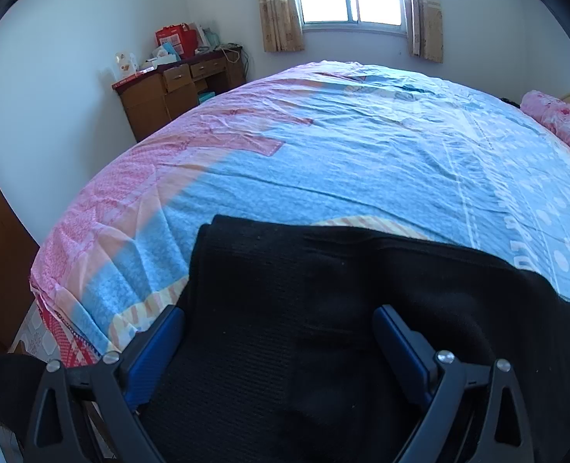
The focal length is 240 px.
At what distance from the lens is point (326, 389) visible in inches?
3.32

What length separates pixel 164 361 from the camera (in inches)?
3.10

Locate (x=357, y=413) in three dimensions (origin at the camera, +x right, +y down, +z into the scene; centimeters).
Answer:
(3.2, 7.6, 7.6)

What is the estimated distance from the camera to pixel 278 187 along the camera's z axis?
201mm

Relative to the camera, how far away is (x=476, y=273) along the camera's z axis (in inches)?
4.19

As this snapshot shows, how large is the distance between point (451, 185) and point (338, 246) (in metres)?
0.179

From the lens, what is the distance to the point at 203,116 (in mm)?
366

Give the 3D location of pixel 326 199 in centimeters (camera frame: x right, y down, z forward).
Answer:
(3.4, -2.6, 18.8)

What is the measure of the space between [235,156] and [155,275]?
161 mm

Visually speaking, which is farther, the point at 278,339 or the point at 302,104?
the point at 302,104

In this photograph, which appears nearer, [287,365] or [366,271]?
[287,365]

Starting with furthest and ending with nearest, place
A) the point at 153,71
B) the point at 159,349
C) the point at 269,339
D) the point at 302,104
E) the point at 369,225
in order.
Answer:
1. the point at 153,71
2. the point at 302,104
3. the point at 369,225
4. the point at 269,339
5. the point at 159,349

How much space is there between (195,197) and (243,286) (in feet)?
0.391

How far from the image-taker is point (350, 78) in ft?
2.140

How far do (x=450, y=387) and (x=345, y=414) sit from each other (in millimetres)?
50

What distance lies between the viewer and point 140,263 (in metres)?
0.147

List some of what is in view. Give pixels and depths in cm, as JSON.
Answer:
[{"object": "bed", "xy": [362, 159], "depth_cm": 24.1}, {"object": "pants", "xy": [304, 325], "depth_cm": 10.1}]

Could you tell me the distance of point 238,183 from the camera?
21.0cm
